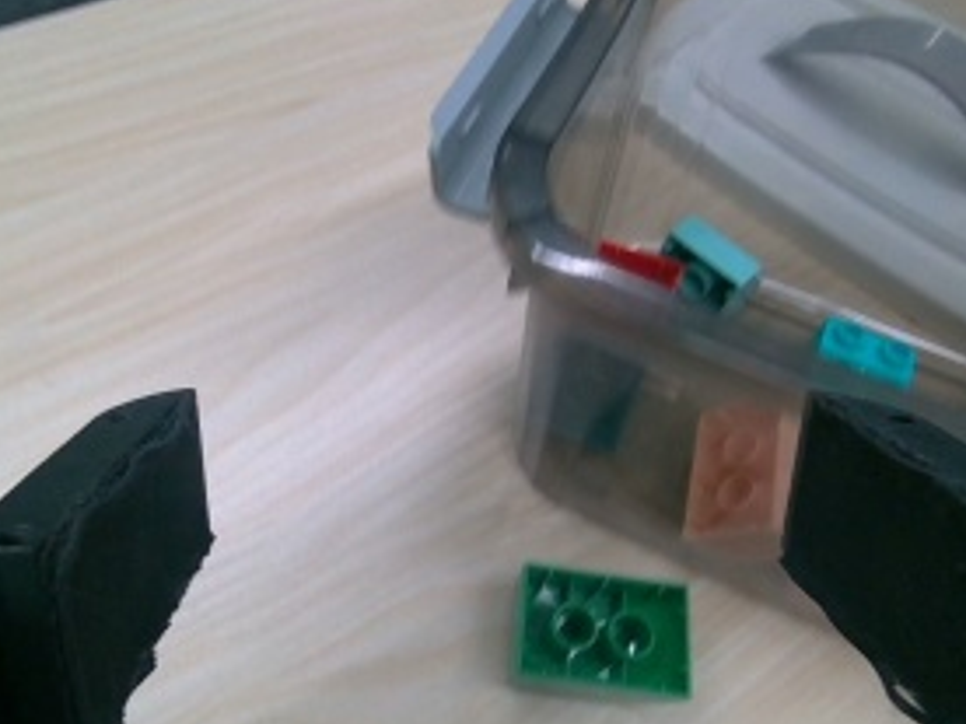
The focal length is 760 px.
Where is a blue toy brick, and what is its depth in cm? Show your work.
Location: (880, 351)
Edge pixels: (819, 332), (916, 372)
Size in the image = √((916 − 819)² + (372 − 332)²) = 105 px
Physical size ≈ 3.5 cm
Depth = focal length × physical size / size in the image = 760 × 3.5 / 105 = 25.3 cm
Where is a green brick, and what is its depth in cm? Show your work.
Location: (600, 624)
Edge pixels: (515, 623), (686, 639)
Size in the image = √((686 − 515)² + (639 − 623)²) = 172 px
Physical size ≈ 4.9 cm
Depth = focal length × physical size / size in the image = 760 × 4.9 / 172 = 21.7 cm
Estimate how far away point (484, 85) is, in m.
0.189
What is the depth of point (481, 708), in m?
0.224
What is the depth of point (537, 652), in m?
0.215
